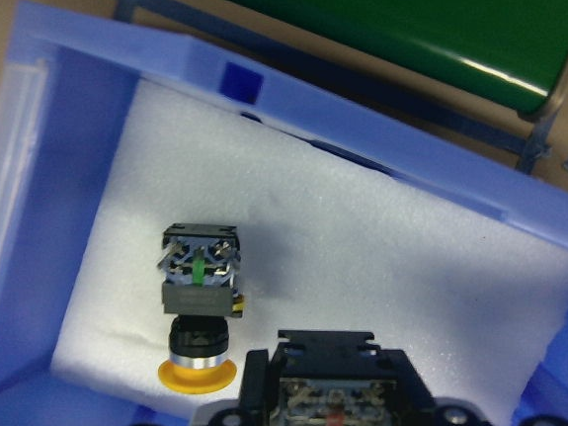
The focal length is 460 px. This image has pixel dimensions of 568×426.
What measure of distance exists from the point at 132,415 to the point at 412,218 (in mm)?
186

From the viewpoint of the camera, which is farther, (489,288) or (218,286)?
(489,288)

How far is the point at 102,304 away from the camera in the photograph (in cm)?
25.1

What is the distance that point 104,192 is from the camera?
0.793 feet

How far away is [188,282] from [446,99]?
167 mm

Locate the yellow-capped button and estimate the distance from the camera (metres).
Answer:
(200, 306), 0.221 metres

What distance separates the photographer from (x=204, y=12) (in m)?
0.244

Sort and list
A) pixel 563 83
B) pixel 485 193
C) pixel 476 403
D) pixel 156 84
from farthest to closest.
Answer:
pixel 476 403 → pixel 156 84 → pixel 563 83 → pixel 485 193

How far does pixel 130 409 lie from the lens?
0.254 metres

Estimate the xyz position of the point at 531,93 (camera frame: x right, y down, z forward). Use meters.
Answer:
(0.110, -0.053, 0.201)

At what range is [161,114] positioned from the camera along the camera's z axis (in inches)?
9.23

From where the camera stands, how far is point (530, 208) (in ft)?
0.487

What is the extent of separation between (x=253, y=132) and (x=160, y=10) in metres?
0.084

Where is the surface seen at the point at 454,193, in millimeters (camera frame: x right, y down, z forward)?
(56, -6, 149)

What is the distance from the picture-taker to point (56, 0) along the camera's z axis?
0.248 meters

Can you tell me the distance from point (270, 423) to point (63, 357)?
17.5 cm

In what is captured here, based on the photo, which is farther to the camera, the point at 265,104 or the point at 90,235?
the point at 90,235

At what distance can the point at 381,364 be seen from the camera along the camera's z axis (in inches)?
5.62
